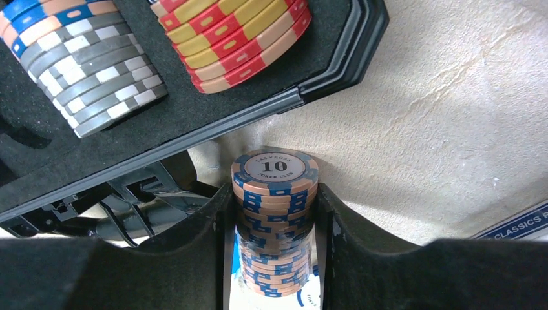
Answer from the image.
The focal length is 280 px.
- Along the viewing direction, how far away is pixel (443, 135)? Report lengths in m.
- 0.122 m
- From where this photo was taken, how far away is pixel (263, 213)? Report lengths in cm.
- 12.0 cm
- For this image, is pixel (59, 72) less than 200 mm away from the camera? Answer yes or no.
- yes
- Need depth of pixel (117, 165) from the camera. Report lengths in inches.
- 4.5 in
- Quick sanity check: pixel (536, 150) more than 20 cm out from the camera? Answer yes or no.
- no
